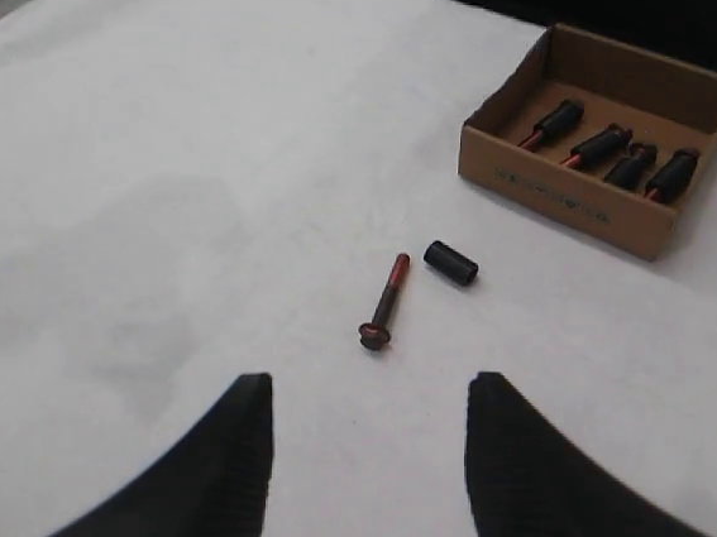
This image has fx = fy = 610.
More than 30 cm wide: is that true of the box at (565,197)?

No

